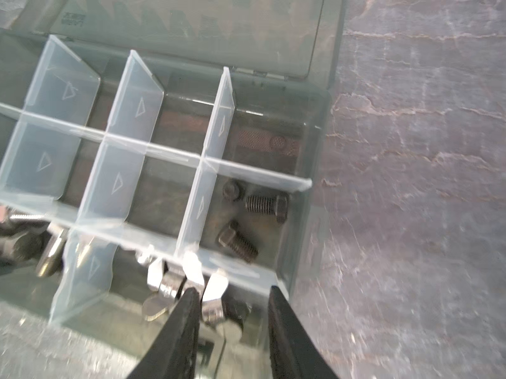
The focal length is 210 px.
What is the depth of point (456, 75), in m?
0.188
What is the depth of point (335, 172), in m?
0.187
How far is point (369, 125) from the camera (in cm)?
18.9
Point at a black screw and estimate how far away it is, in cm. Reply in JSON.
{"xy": [258, 204], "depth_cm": 17.3}
